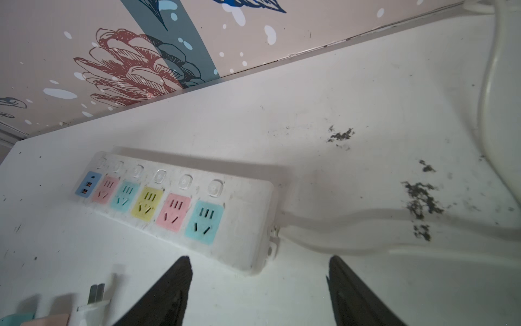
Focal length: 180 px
If the strip and the plug exchange spots in this image, where does the strip sit relative to the plug, right or left?
A: left
B: right
=> A
Picture a shutter sliding down over the image from the top. Which gets covered first: the plug or the strip?
A: the strip
B: the plug
=> A
To open up the sideways distance to the plug, should the arm shift left or right as seen by the wrist camera?
A: left
B: right
=> B
